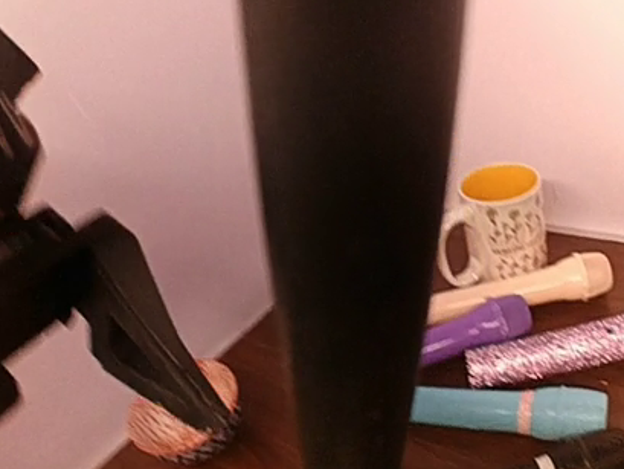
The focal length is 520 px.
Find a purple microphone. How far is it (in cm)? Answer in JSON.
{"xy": [499, 320], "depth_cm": 45.9}
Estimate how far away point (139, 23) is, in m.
0.51
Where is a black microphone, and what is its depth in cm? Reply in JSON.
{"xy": [585, 465], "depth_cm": 31.0}
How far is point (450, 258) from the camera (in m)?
0.62
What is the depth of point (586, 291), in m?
0.48
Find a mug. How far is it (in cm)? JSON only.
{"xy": [499, 210], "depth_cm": 48.5}
